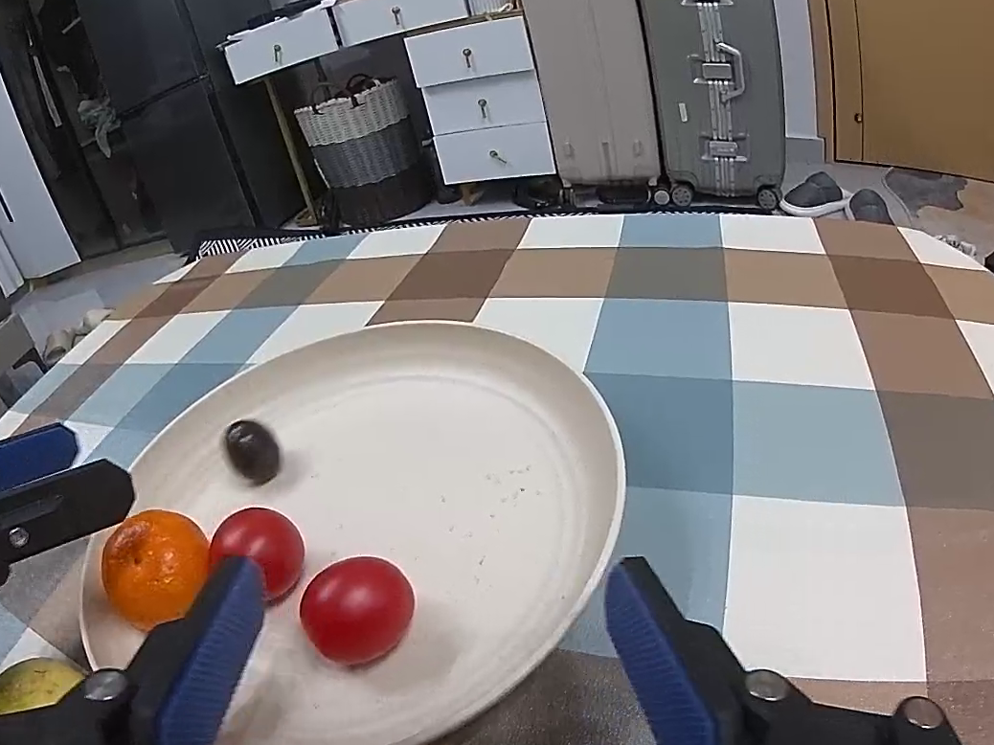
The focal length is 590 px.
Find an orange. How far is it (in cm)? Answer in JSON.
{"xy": [154, 561], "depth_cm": 17.7}
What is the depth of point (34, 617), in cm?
21.7
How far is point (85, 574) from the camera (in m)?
0.188
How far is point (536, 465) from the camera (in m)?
0.211
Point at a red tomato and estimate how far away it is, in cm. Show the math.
Position in the image: (356, 604)
Opposite edges: (329, 566), (387, 652)
Apparent size = sqrt((387 - 329)^2 + (652 - 566)^2) = 104 px
Actual size ≈ 3.0 cm
Depth = focal length * actual size / apparent size = 590 * 3.0 / 104 = 17.0 cm
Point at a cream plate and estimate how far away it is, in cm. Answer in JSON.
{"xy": [452, 453], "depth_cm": 22.9}
